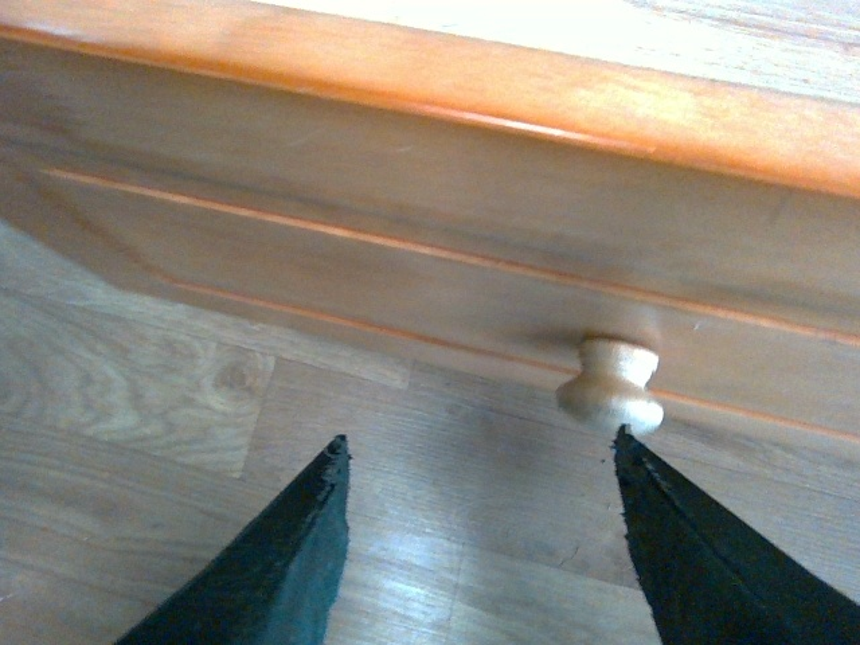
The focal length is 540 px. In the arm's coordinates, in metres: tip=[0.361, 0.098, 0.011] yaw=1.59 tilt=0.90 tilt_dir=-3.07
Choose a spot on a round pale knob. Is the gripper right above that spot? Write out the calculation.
Round pale knob: pixel (613, 387)
Where the gripper would land: (463, 518)
Error right in the image ≈ 0.031 m
Error up in the image ≈ 0.015 m
Image right, in the arm's axes = (cos(yaw), sin(yaw)) = (cos(1.59), sin(1.59)) = (-0.019, 1.000)
Image up, in the arm's axes = (-sin(yaw), cos(yaw)) = (-1.000, -0.019)
Move = error right × image right + error up × image up = 0.031 × (-0.019, 1.000) + 0.015 × (-1.000, -0.019) = (-0.016, 0.031) m
Target = tip + move = (0.361, 0.098) + (-0.016, 0.031) = (0.345, 0.129) m
Length of the move = √((-0.016)² + 0.031²) = 0.035 m
Lined up (within 0.02 m)? 0.035 ≥ 0.02, so no
